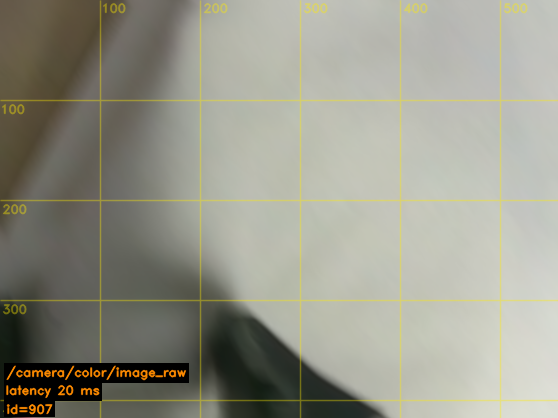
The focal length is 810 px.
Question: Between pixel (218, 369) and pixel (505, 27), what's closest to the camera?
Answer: Should be pixel (218, 369).

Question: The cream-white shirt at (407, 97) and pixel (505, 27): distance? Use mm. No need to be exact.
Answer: It comes to 41 mm.

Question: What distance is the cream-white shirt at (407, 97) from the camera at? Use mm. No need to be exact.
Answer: It's about 165 mm away.

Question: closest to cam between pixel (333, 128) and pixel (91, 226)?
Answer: Pixel (91, 226), it seems.

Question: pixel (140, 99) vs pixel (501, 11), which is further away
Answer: Probably pixel (501, 11).

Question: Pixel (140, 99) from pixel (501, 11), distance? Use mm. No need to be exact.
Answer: Roughly 95 mm.

